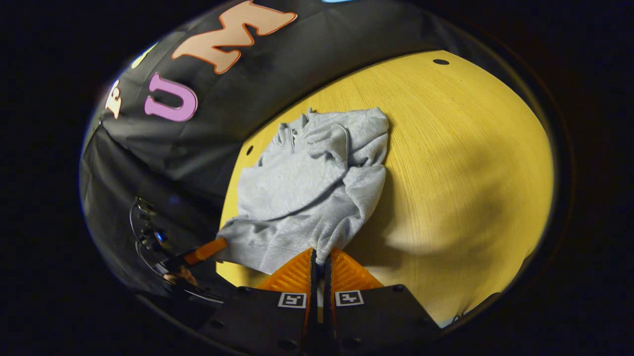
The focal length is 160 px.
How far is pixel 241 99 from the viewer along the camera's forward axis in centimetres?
45.8

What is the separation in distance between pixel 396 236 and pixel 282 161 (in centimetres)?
31.0

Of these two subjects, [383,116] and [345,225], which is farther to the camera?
[383,116]

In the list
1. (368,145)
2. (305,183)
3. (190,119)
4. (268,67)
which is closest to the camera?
(368,145)

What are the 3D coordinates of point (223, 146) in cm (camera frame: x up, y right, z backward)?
(19.4, -45.0, -65.1)

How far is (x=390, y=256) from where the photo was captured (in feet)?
0.58

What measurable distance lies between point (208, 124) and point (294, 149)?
45.8 cm

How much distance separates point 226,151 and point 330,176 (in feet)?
2.16

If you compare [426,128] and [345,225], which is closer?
[345,225]

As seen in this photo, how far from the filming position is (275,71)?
0.38m

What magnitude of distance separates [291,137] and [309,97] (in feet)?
0.82

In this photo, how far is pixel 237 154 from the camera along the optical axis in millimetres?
726

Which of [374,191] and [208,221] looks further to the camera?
[208,221]

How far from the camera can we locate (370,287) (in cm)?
7.5

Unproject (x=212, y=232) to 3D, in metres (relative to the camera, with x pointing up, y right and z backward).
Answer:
(-0.367, -0.679, -0.815)

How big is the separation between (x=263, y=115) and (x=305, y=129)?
0.984ft

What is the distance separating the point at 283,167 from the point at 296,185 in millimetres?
82

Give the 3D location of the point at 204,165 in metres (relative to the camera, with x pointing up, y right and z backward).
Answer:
(0.098, -0.599, -0.688)

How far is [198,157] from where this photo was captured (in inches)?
24.74

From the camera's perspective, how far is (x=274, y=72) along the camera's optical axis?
0.38 meters

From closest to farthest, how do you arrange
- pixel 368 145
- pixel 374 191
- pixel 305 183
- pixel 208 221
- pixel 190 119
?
1. pixel 374 191
2. pixel 368 145
3. pixel 305 183
4. pixel 190 119
5. pixel 208 221

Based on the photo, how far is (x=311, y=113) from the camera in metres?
0.38

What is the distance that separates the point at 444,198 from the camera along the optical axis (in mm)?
162
